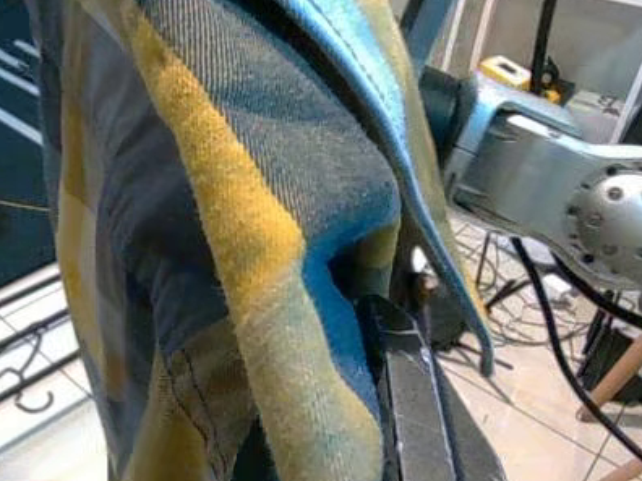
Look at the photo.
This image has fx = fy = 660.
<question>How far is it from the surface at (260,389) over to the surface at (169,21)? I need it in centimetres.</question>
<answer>4.5 centimeters</answer>
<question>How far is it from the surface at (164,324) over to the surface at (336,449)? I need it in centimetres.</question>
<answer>5.1 centimeters</answer>
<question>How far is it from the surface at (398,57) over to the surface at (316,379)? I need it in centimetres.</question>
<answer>6.0 centimeters</answer>
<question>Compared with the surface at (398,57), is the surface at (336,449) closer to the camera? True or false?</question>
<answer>True</answer>
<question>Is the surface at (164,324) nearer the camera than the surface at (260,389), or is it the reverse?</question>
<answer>The surface at (260,389)</answer>
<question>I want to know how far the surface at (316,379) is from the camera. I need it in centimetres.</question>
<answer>6.5 centimeters</answer>
